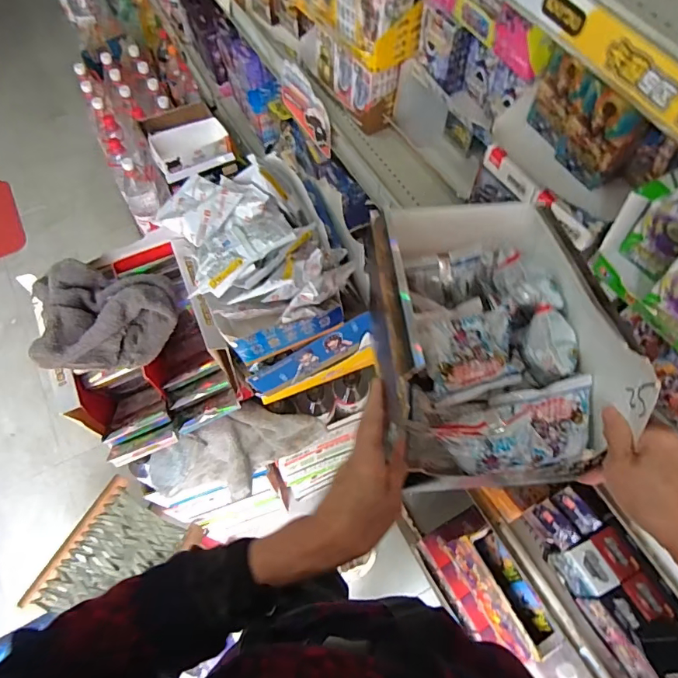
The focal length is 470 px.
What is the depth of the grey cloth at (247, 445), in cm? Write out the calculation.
Edge pixels: (158, 494), (315, 416)
Real span ≈ 29.7 cm
Apparent span = √((315 − 158)² + (494 − 416)²) = 175 px
Depth = focal length × real span ÷ apparent span = 470 × 29.7 ÷ 175 = 79.8 cm
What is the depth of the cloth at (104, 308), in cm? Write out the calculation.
Edge pixels: (32, 295), (178, 295)
Real span ≈ 19.5 cm
Apparent span = 178 − 32 = 146 px
Depth = focal length × real span ÷ apparent span = 470 × 19.5 ÷ 146 = 62.8 cm
